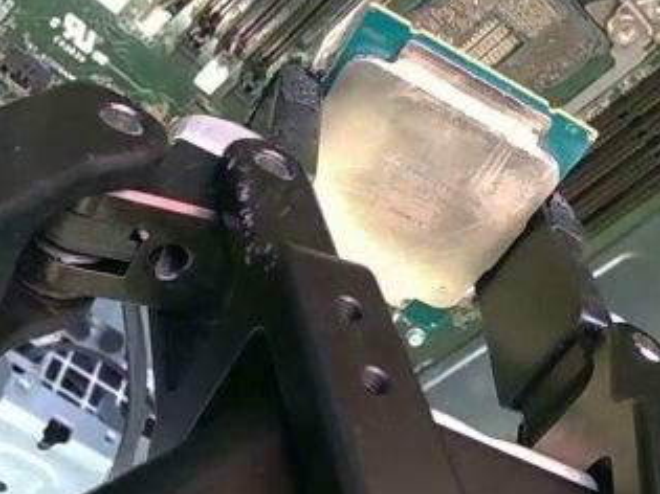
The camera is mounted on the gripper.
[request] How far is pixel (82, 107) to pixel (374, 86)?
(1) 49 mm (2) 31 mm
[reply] 1
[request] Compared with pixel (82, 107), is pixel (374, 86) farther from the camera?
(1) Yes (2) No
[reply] 1
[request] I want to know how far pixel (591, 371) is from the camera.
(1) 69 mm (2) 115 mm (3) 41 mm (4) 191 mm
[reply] 2
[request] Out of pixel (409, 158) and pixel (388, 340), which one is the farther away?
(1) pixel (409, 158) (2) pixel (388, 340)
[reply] 1
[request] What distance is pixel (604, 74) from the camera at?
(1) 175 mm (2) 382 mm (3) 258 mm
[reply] 3
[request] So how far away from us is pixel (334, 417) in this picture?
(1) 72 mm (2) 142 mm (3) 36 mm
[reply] 1
